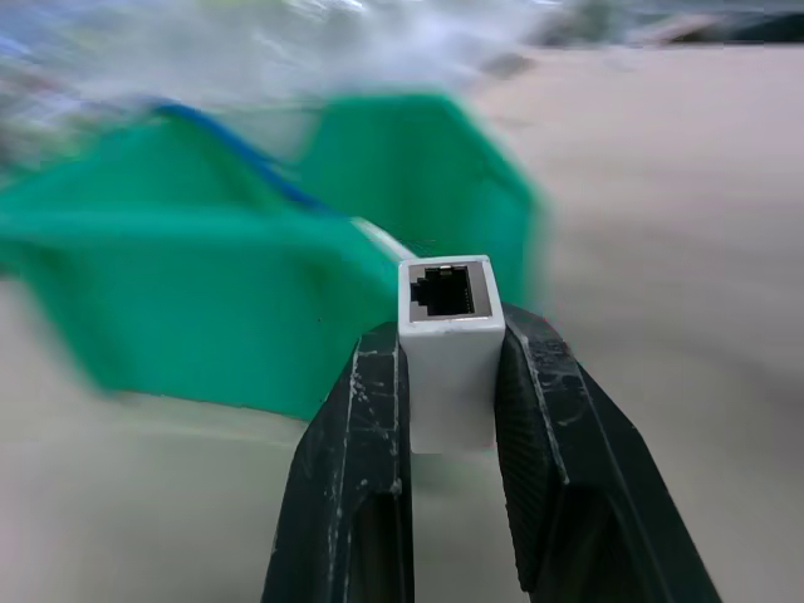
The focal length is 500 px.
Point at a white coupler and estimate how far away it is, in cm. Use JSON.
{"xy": [450, 339], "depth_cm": 7.9}
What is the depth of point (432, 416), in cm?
8.8
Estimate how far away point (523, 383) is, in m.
0.069
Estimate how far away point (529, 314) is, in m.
0.086
